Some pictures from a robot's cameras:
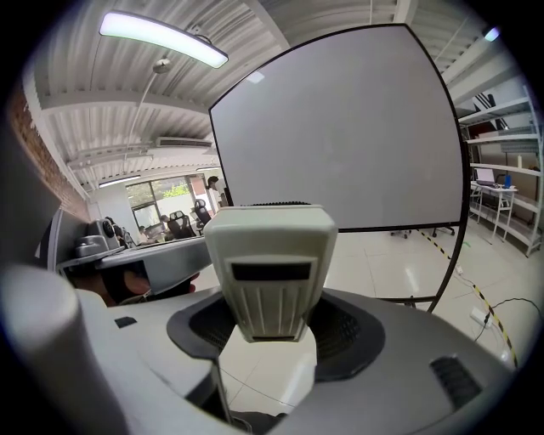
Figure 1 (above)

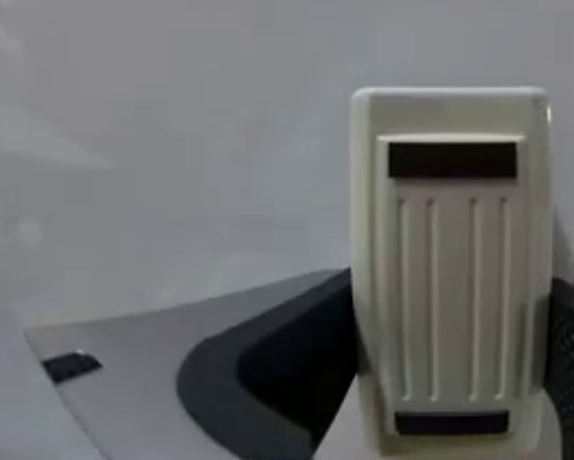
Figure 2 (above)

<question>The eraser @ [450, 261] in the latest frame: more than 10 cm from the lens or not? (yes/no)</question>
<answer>No</answer>
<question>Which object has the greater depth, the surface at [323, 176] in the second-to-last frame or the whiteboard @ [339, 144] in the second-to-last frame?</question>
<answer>The surface at [323, 176] in the second-to-last frame is further away.</answer>
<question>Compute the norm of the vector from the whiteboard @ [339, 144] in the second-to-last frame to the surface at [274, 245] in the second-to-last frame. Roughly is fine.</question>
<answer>Roughly 53 cm in a straight line.</answer>
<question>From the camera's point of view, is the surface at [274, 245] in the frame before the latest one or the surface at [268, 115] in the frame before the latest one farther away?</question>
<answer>The surface at [268, 115] in the frame before the latest one, it's more distant.</answer>
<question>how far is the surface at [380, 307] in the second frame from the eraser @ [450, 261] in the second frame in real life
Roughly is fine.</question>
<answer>Best guess: 2 cm.</answer>
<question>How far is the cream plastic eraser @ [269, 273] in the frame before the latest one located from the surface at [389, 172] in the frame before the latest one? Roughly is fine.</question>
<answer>They're about 55 cm apart.</answer>
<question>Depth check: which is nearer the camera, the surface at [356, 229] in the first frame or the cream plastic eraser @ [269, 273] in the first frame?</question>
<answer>The cream plastic eraser @ [269, 273] in the first frame.</answer>
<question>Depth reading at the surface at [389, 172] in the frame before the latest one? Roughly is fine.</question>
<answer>Close to 36 cm.</answer>
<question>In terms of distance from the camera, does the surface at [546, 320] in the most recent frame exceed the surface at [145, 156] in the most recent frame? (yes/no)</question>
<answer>No</answer>
